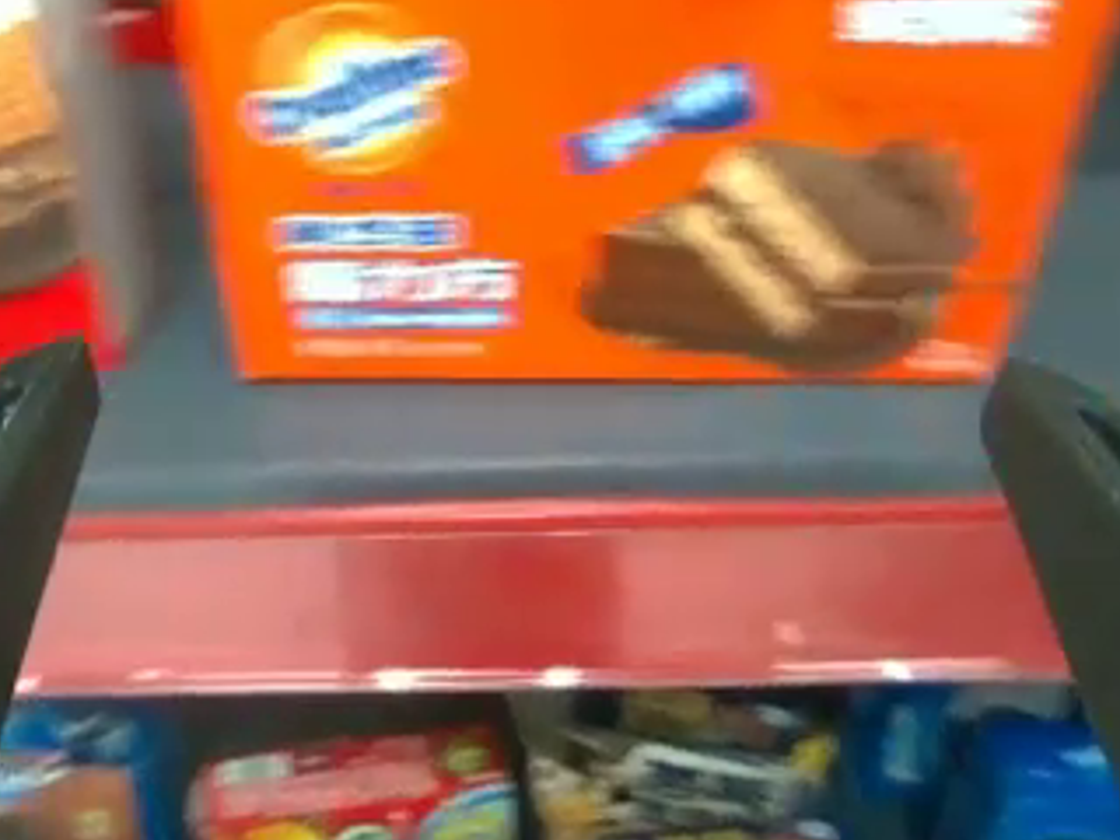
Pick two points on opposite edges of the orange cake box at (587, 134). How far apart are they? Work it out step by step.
Physical size ≈ 17.8 cm
Endpoints: (196, 140), (1074, 128)
Size in pixels = sqrt((1074 - 196)^2 + (140 - 128)^2) = 878 px
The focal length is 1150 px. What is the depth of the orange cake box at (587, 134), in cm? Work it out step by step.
Depth = focal length * physical size / size in pixels = 1150 * 17.8 / 878 = 23.3 cm
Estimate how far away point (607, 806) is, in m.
0.53
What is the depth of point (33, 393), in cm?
11.3
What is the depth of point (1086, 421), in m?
0.11
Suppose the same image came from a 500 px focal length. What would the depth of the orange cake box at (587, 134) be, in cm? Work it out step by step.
Depth = focal length * physical size / size in pixels = 500 * 17.8 / 878 = 10.1 cm
